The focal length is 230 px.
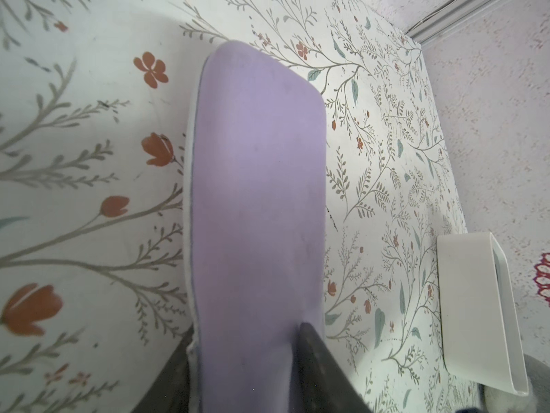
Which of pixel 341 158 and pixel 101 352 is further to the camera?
pixel 341 158

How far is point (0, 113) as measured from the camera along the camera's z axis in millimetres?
72

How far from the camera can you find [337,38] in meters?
0.260

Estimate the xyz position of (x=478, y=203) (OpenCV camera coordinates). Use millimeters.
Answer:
(434, -6, 535)

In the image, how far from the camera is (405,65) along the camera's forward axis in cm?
41.6

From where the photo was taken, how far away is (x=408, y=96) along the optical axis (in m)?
0.399

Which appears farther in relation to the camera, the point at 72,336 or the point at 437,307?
the point at 437,307

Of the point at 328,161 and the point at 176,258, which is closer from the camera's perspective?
the point at 176,258

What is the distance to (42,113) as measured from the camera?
0.080 m

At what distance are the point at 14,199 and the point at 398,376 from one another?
30.1 centimetres

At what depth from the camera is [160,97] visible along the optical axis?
0.111 meters

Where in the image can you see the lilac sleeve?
(256, 196)

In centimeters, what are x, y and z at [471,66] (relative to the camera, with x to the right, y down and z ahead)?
(39.6, -26.6, 50.2)

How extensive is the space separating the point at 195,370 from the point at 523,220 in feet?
2.162

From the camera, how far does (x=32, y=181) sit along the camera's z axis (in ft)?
0.248

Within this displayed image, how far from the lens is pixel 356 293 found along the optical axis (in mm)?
205

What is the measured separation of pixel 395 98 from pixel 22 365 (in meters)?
0.435

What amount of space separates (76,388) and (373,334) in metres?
0.212
